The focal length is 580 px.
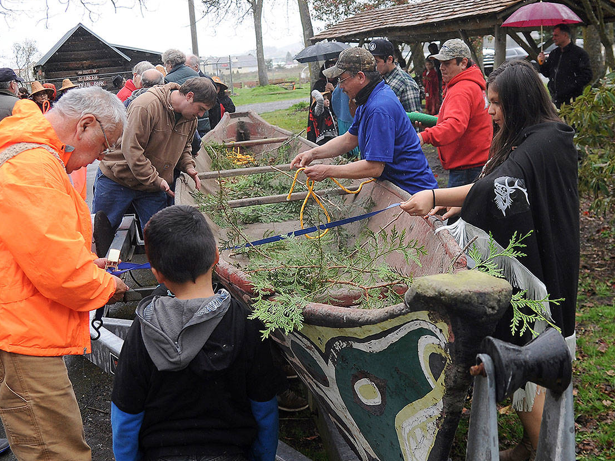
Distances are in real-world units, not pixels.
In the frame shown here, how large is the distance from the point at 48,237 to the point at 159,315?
0.51 meters

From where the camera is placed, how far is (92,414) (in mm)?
4098

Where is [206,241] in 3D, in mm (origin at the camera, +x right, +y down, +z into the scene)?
(-388, 41, 2234)

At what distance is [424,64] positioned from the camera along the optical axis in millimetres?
16670

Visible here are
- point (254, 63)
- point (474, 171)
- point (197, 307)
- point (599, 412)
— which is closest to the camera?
point (197, 307)

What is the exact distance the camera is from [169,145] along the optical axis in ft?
17.5

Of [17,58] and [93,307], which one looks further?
[17,58]

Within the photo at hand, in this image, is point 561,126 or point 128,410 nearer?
point 128,410

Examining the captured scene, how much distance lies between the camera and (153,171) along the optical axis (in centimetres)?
509

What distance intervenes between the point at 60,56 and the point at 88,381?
65.3ft

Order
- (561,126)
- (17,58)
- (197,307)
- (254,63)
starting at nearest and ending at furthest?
(197,307)
(561,126)
(17,58)
(254,63)

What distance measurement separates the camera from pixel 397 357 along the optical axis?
1988mm

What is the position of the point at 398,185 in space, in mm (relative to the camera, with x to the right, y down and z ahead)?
(637, -314, 4124)

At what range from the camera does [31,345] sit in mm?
2280

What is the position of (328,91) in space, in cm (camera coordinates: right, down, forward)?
(33, -217, 917)

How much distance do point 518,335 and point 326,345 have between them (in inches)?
38.8

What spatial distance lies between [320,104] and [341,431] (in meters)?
7.02

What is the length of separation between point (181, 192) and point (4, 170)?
2612 mm

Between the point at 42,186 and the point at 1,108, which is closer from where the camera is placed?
the point at 42,186

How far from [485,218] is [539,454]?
1187mm

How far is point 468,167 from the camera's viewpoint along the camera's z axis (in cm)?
514

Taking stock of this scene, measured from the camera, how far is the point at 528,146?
2.68 m

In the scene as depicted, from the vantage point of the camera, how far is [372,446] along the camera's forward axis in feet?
7.80
